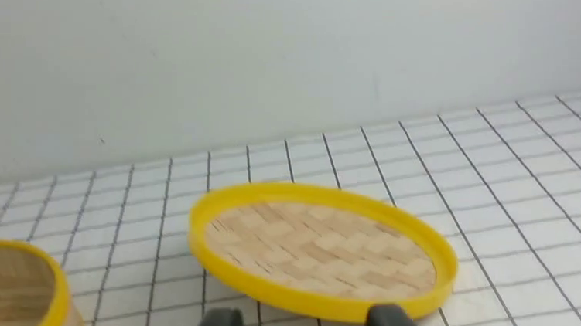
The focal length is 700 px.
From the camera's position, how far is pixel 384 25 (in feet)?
2.657

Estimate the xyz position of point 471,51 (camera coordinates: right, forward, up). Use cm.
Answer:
(21.1, 83.0, 13.1)

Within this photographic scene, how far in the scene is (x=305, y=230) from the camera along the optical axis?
25.13 inches

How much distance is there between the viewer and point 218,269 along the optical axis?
19.91 inches

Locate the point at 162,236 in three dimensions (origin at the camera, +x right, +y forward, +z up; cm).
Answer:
(-13.1, 71.5, -7.6)

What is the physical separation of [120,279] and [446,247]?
0.302 m

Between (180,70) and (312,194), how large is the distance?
9.97 inches

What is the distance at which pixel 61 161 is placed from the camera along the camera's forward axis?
0.877 m

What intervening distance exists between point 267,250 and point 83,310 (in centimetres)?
18.0

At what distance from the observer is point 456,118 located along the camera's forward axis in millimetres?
848

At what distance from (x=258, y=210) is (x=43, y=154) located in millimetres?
361

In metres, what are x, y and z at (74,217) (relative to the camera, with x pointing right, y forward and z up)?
(-0.243, 0.784, -0.062)

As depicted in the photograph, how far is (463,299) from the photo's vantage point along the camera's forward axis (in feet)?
1.826

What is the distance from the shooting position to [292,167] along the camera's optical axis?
31.66 inches

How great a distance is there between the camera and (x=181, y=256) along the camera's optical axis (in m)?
0.677

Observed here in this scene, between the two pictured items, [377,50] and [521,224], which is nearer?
[521,224]

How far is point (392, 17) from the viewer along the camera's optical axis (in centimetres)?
80.5

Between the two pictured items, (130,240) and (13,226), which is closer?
(130,240)

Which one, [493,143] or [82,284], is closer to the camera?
[82,284]

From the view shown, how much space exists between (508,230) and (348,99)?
0.954 ft

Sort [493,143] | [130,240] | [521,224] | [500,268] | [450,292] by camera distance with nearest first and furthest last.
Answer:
[450,292], [500,268], [521,224], [130,240], [493,143]

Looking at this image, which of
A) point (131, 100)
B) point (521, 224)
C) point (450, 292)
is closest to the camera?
point (450, 292)

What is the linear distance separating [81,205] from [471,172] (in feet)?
1.431
